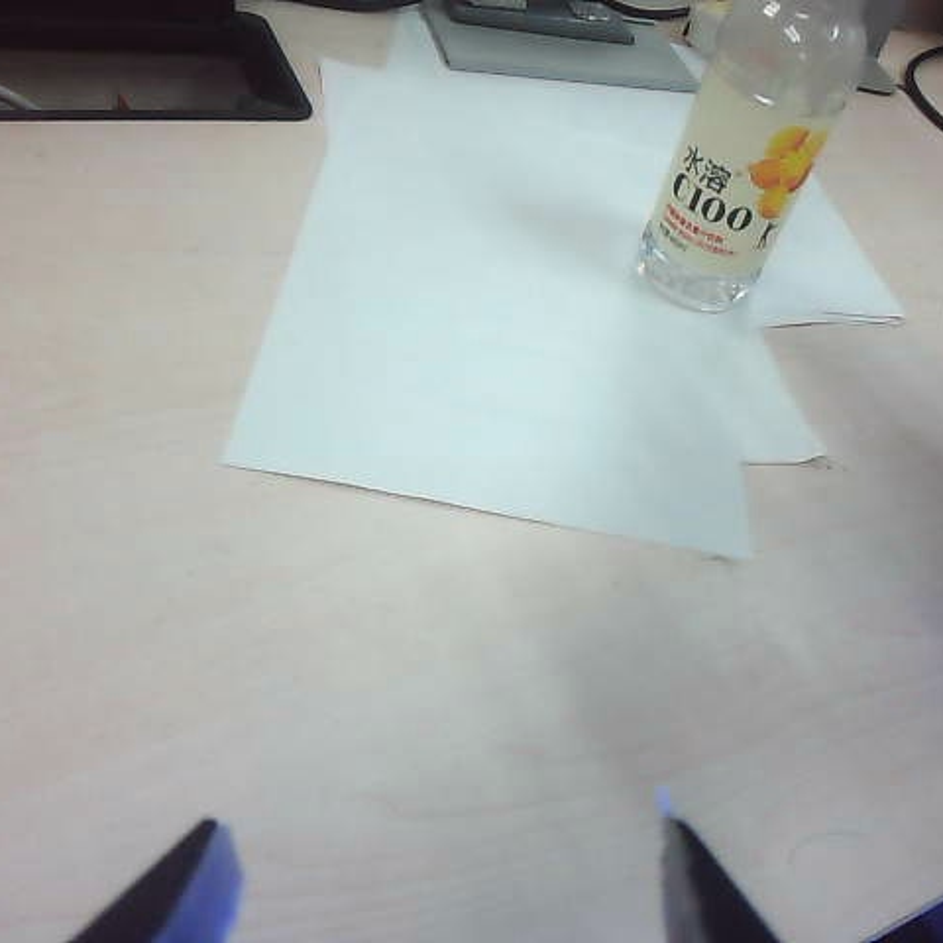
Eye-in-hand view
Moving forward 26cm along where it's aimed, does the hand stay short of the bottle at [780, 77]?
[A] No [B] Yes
B
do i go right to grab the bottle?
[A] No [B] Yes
B
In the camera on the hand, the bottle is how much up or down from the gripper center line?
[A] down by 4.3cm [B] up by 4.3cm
B
